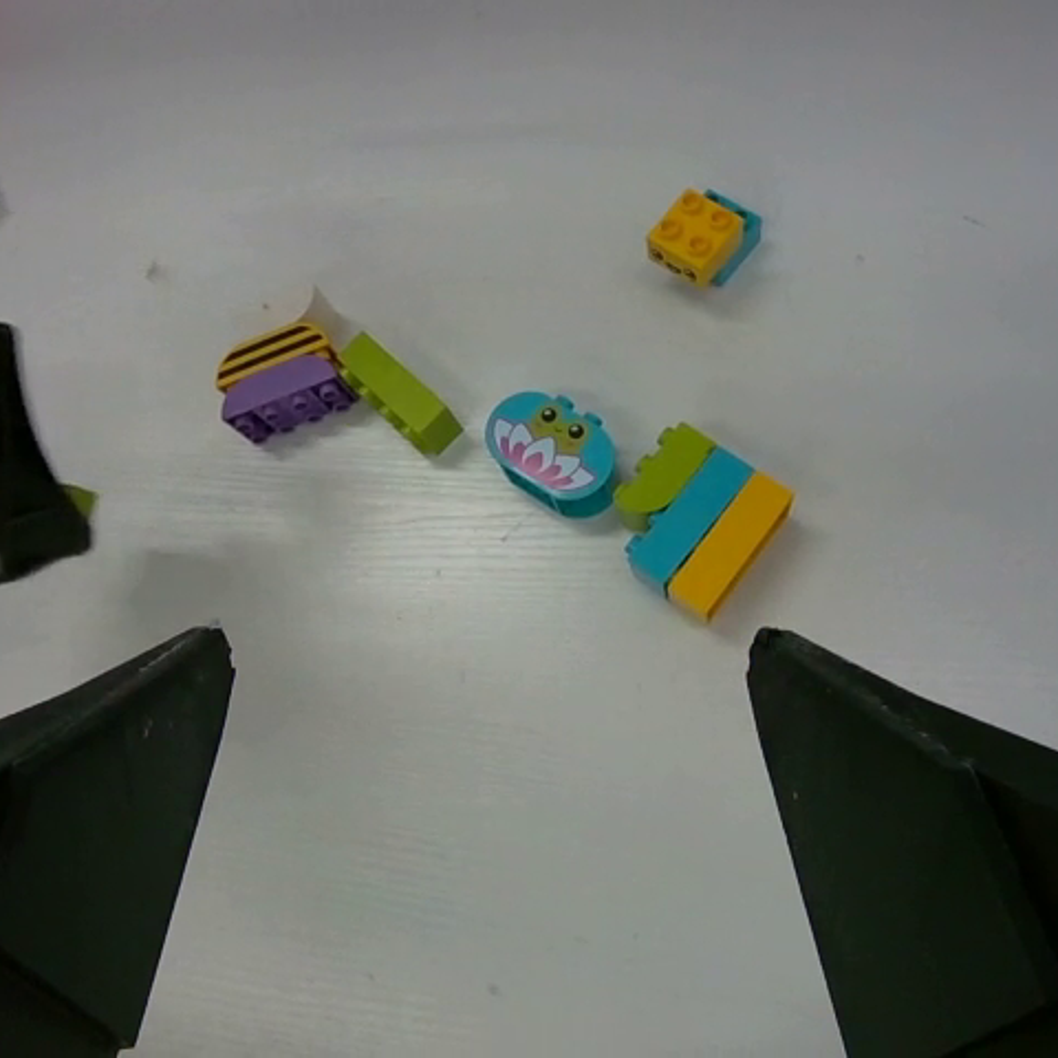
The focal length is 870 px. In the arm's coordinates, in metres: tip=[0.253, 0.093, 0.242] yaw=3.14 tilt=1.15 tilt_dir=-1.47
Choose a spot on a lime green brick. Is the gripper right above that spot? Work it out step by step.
Lime green brick: at (375, 375)
Where the gripper would land: (618, 728)
Error right in the picture ≈ -0.105 m
Error up in the picture ≈ 0.166 m
Picture right, in the arm's axes = (cos(yaw), sin(yaw)) = (cos(3.14), sin(3.14)) = (-1.000, 0.002)
Picture up, in the arm's axes = (-sin(yaw), cos(yaw)) = (-0.002, -1.000)
Move = error right × picture right + error up × picture up = -0.105 × (-1.000, 0.002) + 0.166 × (-0.002, -1.000) = (0.105, -0.166) m
New position = tip + move = (0.253, 0.093) + (0.105, -0.166) = (0.358, -0.073) m
Distance to move = √(0.105² + (-0.166)²) = 0.196 m
Lined up (within 0.02 m)? 0.196 ≥ 0.02, so no
